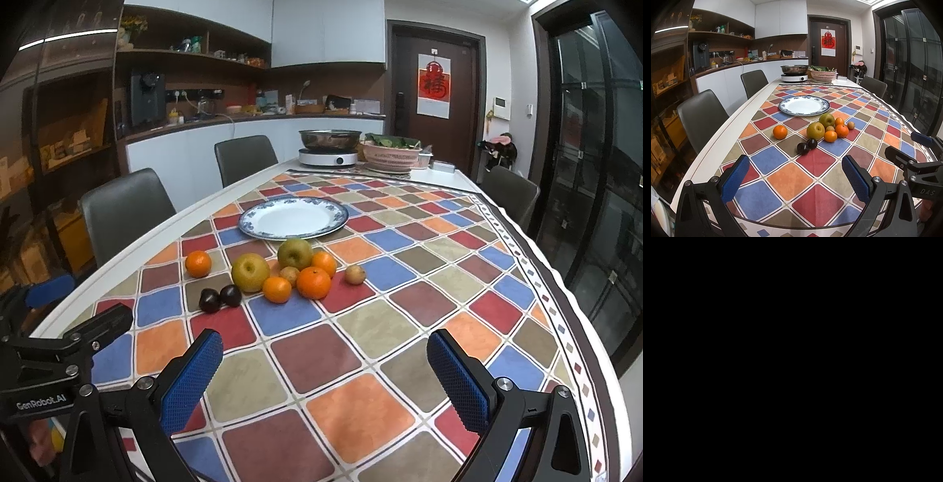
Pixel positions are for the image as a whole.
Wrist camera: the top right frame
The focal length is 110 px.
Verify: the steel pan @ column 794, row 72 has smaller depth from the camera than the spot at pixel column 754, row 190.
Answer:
no
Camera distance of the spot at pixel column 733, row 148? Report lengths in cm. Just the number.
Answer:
27.2
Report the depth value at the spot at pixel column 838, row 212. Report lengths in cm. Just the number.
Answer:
13.3
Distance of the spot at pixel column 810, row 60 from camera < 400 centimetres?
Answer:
yes
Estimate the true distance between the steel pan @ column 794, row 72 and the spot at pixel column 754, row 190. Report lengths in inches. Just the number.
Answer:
35.9
